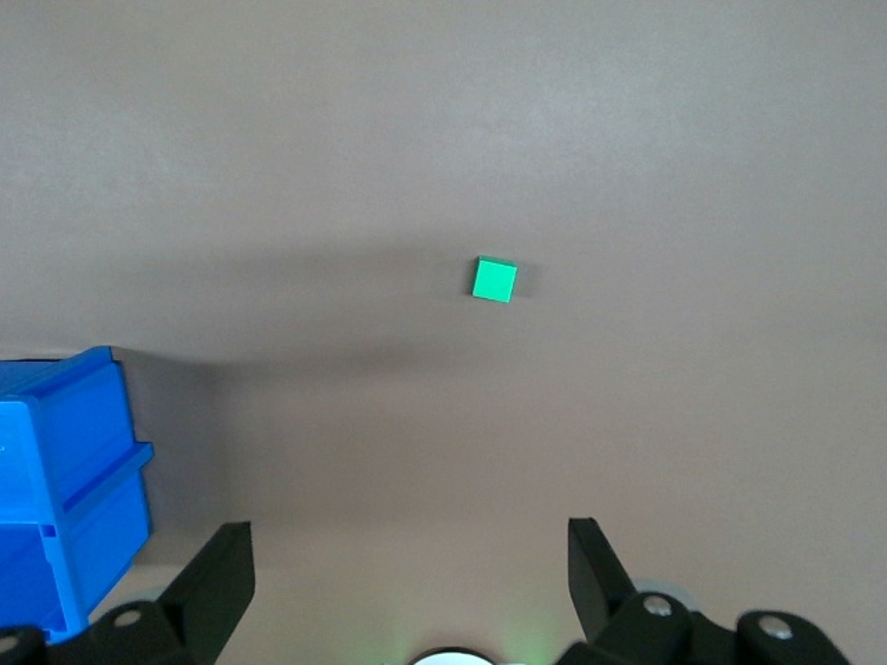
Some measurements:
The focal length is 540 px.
Input: Give me the depth of the blue bin.
Output: 496 millimeters
Input: How much is the width of the green cube?
Output: 38 millimeters
